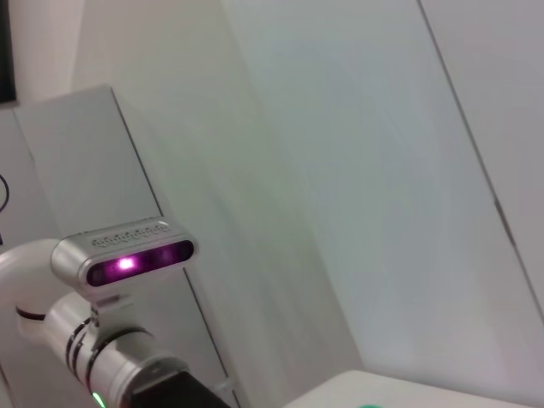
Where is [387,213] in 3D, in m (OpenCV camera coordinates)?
(0.155, 0.013, 0.696)

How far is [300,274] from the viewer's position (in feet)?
3.28

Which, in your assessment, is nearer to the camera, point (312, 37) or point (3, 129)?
point (312, 37)

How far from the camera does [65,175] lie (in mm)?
1572

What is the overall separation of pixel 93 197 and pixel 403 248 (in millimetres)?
1152

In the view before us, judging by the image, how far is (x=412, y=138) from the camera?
2.011ft

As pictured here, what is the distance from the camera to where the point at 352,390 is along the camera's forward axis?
819mm

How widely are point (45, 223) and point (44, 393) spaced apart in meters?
0.55

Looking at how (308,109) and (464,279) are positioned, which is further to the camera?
(308,109)

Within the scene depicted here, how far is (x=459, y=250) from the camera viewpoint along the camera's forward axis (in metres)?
0.61

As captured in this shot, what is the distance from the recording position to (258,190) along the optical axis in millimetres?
1028

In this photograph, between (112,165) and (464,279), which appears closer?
(464,279)

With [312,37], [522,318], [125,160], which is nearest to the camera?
[522,318]

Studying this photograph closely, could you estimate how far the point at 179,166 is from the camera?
138.7cm

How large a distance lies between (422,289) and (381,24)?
34.0 centimetres

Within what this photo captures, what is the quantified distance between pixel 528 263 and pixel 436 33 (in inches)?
10.12

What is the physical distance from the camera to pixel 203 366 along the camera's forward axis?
177.5 centimetres

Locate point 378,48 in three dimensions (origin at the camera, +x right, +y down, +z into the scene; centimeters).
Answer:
(12.6, -18.4, 61.5)

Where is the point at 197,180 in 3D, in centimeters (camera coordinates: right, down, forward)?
(-18.7, -5.9, 130.7)

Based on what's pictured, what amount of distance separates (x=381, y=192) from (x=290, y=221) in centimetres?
29.3

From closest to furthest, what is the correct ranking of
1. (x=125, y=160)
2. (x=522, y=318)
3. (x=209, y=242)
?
(x=522, y=318)
(x=209, y=242)
(x=125, y=160)

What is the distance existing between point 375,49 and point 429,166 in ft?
0.51

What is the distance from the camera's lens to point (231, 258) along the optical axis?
1.28 meters
